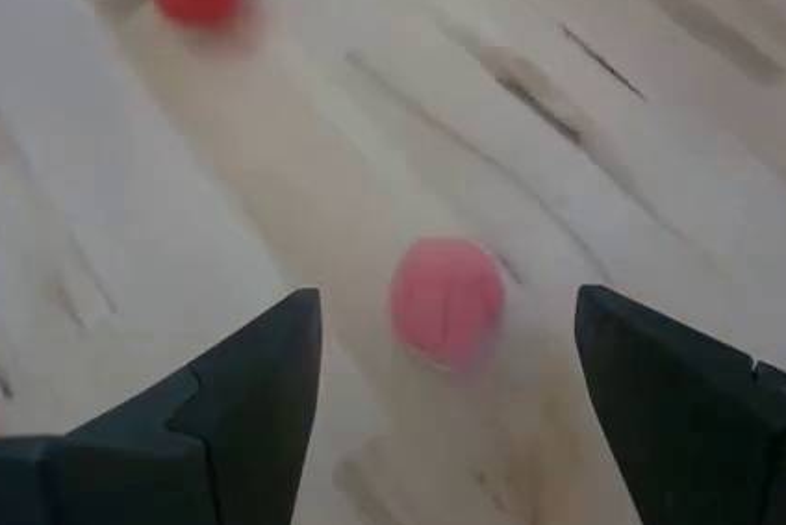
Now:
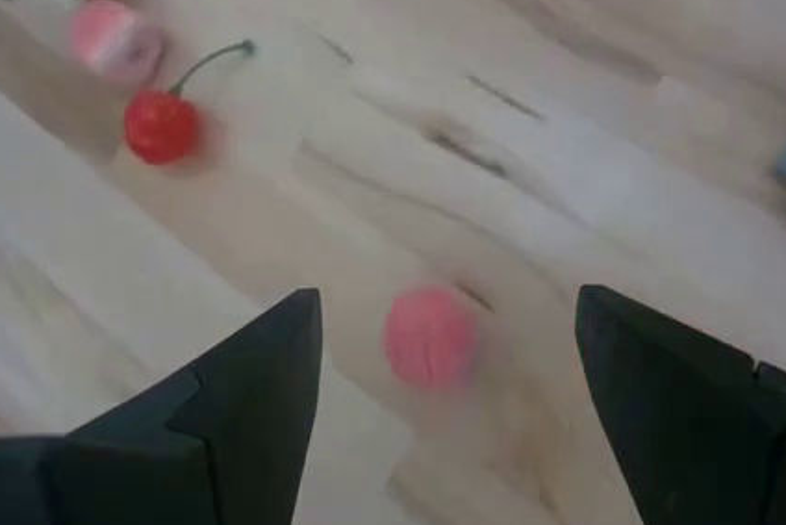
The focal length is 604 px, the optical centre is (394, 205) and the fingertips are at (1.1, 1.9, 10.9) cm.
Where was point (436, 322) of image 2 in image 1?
[458, 283]
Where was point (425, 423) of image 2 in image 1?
[412, 401]
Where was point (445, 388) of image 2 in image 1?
[451, 359]
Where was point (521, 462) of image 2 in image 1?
[515, 474]
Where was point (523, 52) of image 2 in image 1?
[631, 18]
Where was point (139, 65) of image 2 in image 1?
out of view
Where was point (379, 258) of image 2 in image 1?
[406, 197]
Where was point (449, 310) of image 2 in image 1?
[476, 272]
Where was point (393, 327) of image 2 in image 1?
[406, 277]
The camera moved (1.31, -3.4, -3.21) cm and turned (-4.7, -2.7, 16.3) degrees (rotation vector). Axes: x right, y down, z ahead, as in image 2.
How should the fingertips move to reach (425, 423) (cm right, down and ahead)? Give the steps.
Same point in image 1: (412, 401)
Lens distortion: small
Without the rotation = (412, 401) rotated by (4.7, 2.7, -16.3) degrees = (486, 332)
Disparity in y = 332 - 423 = -91 px
Pixels from centre = 332 - 205 = 127 px
Depth = (focal length * move down - pixels from centre * move ahead) / disparity = (604 * (-3.4) - 127 * (-3.21)) / (-91) = (-2053.6 - (-407.67)) / (-91) = -1645.93 / (-91) = 18.1 cm
Right of the camera = (x - centre x) * depth / focal length = (425 - 394) * 18.1 / 604 = 0.9 cm
Down from the camera = (y - centre y) * depth / focal length = (423 - 205) * 18.1 / 604 = 6.5 cm
From the fingertips = (right, down, depth) - fingertips = (0.9, 6.5, 18.1) - (1.1, 1.9, 10.9) = (-0.2, 4.6, 7.2) cm
Between the fingers? no
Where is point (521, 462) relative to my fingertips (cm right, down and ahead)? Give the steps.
Same point in image 1: (515, 474)
Lens distortion: small
Without the rotation = (515, 474) rotated by (4.7, 2.7, -16.3) degrees = (603, 373)
Disparity in y = 373 - 462 = -89 px
Pixels from centre = 373 - 205 = 168 px
Depth = (focal length * move down - pixels from centre * move ahead) / disparity = (604 * (-3.4) - 168 * (-3.21)) / (-89) = (-2053.6 - (-539.28)) / (-89) = -1514.32 / (-89) = 17.0 cm
Right of the camera = (x - centre x) * depth / focal length = (521 - 394) * 17.0 / 604 = 3.6 cm
Down from the camera = (y - centre y) * depth / focal length = (462 - 205) * 17.0 / 604 = 7.2 cm
From the fingertips = (right, down, depth) - fingertips = (3.6, 7.2, 17.0) - (1.1, 1.9, 10.9) = (2.5, 5.3, 6.1) cm
Between the fingers? no
